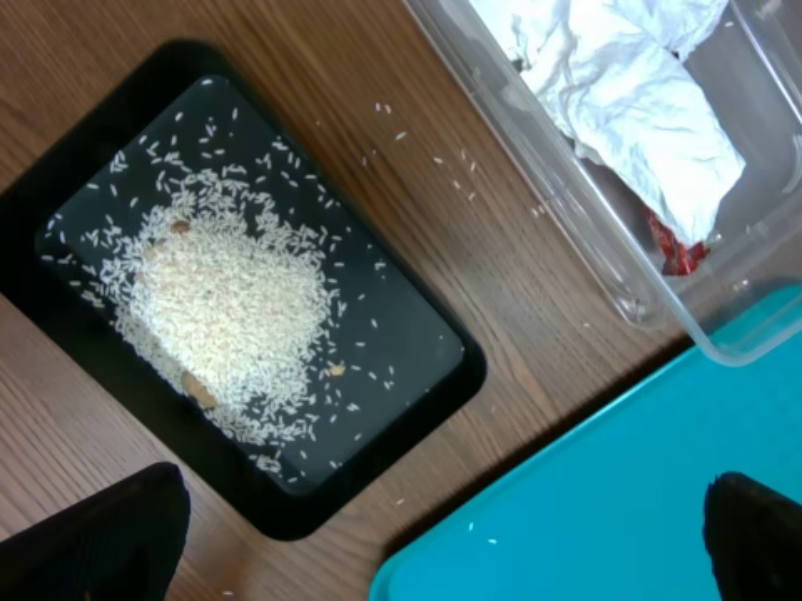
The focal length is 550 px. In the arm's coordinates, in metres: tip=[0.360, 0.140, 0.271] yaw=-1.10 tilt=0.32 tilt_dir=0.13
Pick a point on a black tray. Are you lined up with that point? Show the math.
Black tray: at (186, 82)
Spot straight below the gripper: (404, 288)
Offset right in the image ≈ -0.134 m
Offset up in the image ≈ 0.128 m
Image right, in the arm's axes = (cos(yaw), sin(yaw)) = (cos(-1.10), sin(-1.10)) = (0.454, -0.891)
Image up, in the arm's axes = (-sin(yaw), cos(yaw)) = (0.891, 0.454)
Move = offset right · image right + offset up · image up = -0.134 · (0.454, -0.891) + 0.128 · (0.891, 0.454) = (0.053, 0.178) m
New position = tip + move = (0.360, 0.140) + (0.053, 0.178) = (0.413, 0.318) m
Length of the move = √(0.053² + 0.178²) = 0.186 m
Lined up (within 0.02 m)? 0.186 ≥ 0.02, so no
